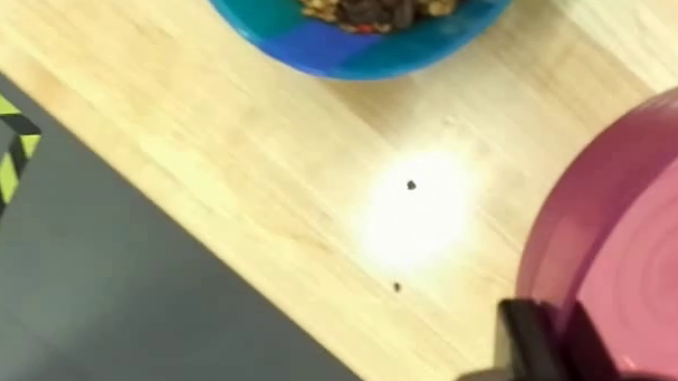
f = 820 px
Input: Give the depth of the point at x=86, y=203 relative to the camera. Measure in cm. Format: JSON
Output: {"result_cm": 170.7}
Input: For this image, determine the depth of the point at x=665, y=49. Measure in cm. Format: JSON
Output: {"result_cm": 26.9}
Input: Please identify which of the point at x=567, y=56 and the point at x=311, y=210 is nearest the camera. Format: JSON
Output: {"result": "point at x=567, y=56"}
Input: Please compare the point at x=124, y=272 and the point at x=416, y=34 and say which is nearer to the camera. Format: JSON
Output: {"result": "point at x=416, y=34"}
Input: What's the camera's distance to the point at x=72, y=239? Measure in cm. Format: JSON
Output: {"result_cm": 176.3}
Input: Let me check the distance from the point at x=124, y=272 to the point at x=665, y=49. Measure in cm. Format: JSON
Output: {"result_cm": 158.0}
